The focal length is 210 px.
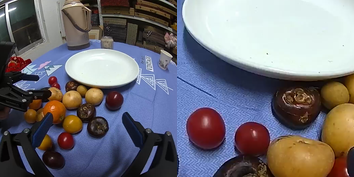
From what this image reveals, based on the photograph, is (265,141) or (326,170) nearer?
(326,170)

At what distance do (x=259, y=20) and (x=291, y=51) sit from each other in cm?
7.0

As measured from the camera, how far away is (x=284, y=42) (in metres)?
0.234

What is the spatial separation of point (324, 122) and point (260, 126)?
5.2 centimetres

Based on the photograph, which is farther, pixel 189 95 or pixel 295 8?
pixel 295 8

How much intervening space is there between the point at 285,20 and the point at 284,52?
0.220 ft

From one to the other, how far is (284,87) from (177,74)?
0.112 m

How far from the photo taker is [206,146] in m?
0.148

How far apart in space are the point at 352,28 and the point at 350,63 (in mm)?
81

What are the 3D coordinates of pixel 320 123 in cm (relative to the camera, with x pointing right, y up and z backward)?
(4.9, -3.1, -18.1)

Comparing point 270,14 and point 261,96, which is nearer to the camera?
point 261,96

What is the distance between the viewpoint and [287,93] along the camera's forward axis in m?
0.175

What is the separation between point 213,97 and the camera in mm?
192

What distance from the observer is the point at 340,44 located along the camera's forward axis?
0.788 ft

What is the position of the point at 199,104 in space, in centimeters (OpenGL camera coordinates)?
(-6.1, -1.5, -18.6)

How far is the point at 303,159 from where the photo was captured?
122 mm

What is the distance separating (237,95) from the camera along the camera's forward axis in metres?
0.194

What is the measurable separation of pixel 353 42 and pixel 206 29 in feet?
0.593

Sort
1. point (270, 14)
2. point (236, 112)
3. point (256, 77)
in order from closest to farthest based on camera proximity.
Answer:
point (236, 112) < point (256, 77) < point (270, 14)

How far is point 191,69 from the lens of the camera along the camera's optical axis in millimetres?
210

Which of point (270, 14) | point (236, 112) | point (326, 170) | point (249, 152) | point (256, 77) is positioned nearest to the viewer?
point (326, 170)

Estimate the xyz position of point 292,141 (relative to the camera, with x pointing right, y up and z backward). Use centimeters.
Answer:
(1.8, -3.5, -13.5)

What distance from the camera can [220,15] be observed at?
0.848 feet
